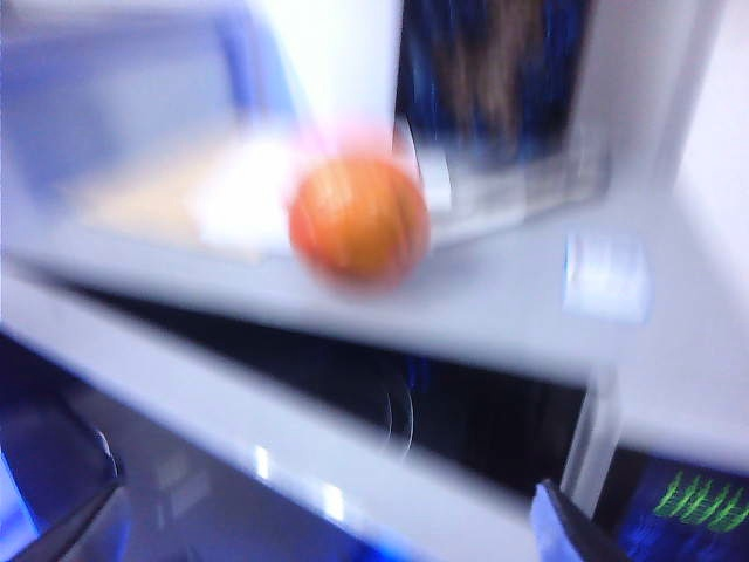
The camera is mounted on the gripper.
Operator: Quick one: fingertip distance to the orange at (357, 219)? Answer in inches. Answer in JSON.
Robot: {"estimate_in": 6.4}
